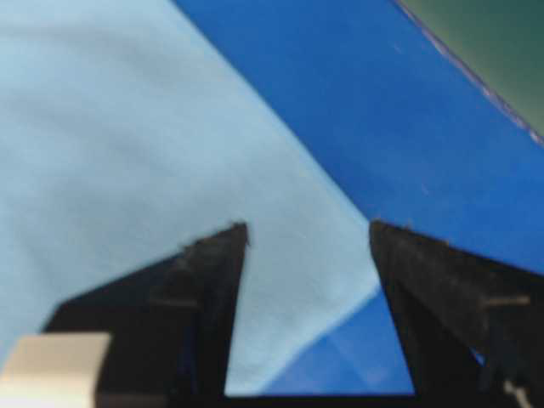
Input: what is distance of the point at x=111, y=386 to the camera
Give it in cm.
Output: The point at x=111, y=386 has a depth from the camera of 7.8cm.
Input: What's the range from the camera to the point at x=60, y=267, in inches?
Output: The point at x=60, y=267 has a depth from the camera of 10.7in.
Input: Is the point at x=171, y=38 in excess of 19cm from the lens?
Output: Yes
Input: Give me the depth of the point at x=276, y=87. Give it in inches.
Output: The point at x=276, y=87 sits 12.3in from the camera.
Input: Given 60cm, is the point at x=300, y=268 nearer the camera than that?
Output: Yes
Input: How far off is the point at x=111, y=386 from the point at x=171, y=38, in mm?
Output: Measured in 3D, the distance from the point at x=171, y=38 to the point at x=111, y=386 is 275mm.
